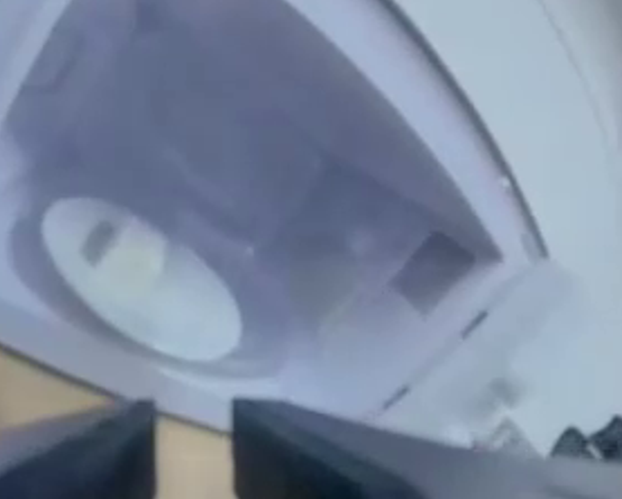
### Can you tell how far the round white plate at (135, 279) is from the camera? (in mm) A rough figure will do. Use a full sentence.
Along the camera's viewing axis, the round white plate at (135, 279) is 178 millimeters out.

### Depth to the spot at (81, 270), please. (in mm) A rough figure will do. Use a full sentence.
The distance from the camera to the spot at (81, 270) is 151 millimeters.

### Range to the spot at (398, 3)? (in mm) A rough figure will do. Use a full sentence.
The depth at the spot at (398, 3) is 129 millimeters.

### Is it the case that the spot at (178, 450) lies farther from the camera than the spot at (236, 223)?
Nope.

